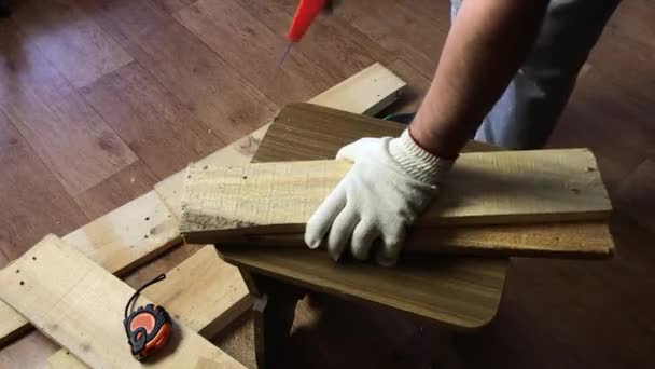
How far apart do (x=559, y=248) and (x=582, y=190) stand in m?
0.08

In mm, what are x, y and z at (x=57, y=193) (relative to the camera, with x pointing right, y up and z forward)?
(-554, -19, 1185)

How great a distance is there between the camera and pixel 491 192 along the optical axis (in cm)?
67

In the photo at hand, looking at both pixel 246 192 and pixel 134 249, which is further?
pixel 134 249

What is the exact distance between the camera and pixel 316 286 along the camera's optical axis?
643 millimetres

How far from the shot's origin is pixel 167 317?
93cm

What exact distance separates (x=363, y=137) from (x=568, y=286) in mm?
561

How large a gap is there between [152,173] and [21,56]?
1.73 feet

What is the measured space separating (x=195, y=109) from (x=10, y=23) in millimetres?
597

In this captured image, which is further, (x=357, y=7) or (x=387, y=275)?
(x=357, y=7)

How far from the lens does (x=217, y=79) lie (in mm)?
1387

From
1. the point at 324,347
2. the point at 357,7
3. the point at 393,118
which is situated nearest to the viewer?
the point at 324,347

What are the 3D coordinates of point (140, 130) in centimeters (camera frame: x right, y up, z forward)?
(-42, 12, 129)

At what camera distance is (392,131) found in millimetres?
789

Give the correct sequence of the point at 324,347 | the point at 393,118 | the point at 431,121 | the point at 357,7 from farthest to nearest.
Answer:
the point at 357,7, the point at 393,118, the point at 324,347, the point at 431,121

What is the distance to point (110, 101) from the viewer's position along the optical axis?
1.34 metres

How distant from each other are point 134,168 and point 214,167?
59cm

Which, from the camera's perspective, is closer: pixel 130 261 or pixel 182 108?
pixel 130 261

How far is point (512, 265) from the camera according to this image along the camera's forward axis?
3.63ft

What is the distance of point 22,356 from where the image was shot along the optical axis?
99 cm

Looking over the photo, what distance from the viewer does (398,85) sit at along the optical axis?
1.33 metres

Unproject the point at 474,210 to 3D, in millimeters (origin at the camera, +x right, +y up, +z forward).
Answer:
(165, -30, 646)

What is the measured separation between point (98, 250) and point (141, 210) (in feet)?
0.35
